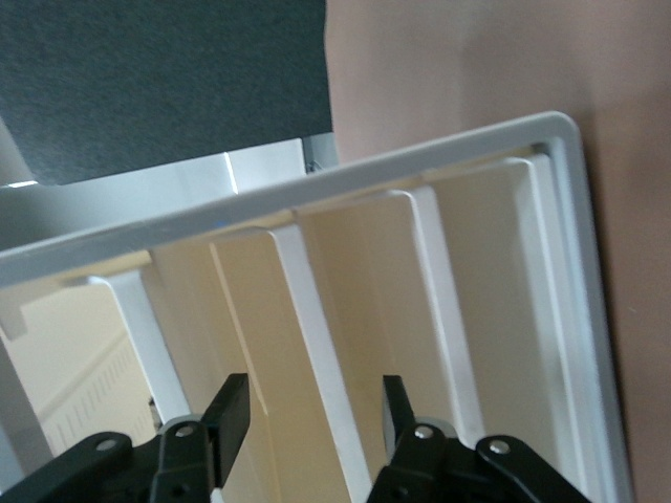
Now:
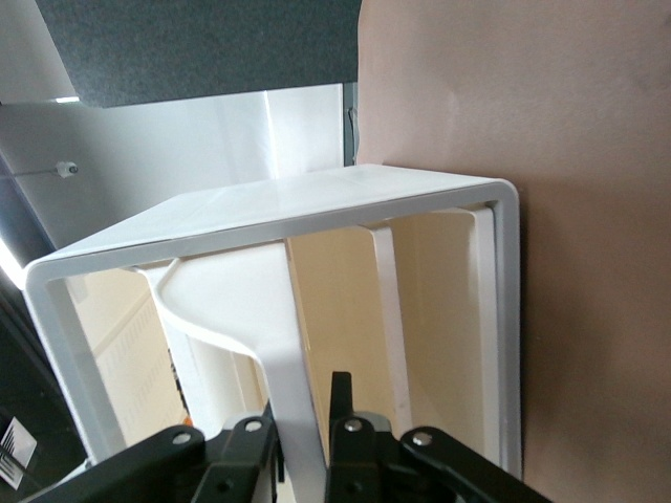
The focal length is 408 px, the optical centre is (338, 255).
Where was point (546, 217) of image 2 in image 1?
[624, 148]
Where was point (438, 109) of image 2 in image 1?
[439, 85]
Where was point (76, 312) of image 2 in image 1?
[5, 354]
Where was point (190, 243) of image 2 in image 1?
[167, 228]
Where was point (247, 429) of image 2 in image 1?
on the gripper
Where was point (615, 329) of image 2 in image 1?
out of view
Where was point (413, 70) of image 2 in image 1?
[400, 58]
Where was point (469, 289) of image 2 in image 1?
[526, 268]
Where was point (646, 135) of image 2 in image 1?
out of view
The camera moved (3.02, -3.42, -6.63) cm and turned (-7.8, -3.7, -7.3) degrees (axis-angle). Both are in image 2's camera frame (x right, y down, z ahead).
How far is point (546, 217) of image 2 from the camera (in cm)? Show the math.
In image 1: (624, 148)
Lens distortion: small
Corrected for the turn = (624, 148) rotated by (7.8, 3.7, 7.3) degrees = (695, 122)
Disparity in x = 695 - 546 = 149 px
Pixels from centre = 695 - 338 = 357 px
Depth = (focal length * move right - pixels from centre * move ahead) / disparity = (408 * 3.02 - 357 * (-6.63)) / 149 = (1232.16 - (-2366.91)) / 149 = 3599.07 / 149 = 24.2 cm
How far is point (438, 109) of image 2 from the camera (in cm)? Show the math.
In image 1: (439, 85)
Lens distortion: small
Corrected for the turn = (439, 85) rotated by (7.8, 3.7, 7.3) degrees = (502, 29)
Disparity in y = 29 - 109 = -80 px
Pixels from centre = 29 - 255 = -226 px
Depth = (focal length * move down - pixels from centre * move ahead) / disparity = (408 * (-3.42) - (-226) * (-6.63)) / (-80) = (-1395.36 - 1498.38) / (-80) = -2893.74 / (-80) = 36.2 cm
